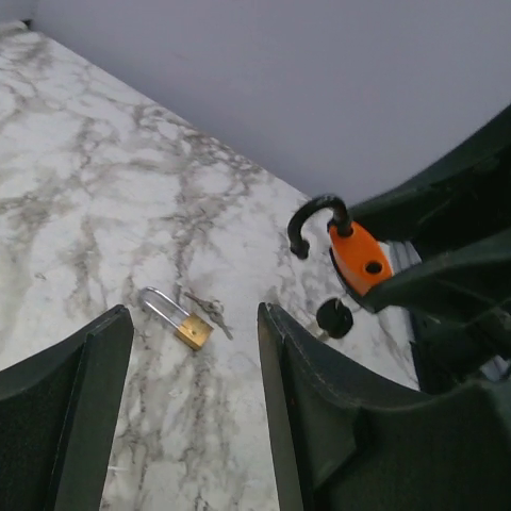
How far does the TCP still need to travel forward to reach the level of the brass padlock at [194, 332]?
About 10.6 centimeters along the axis.
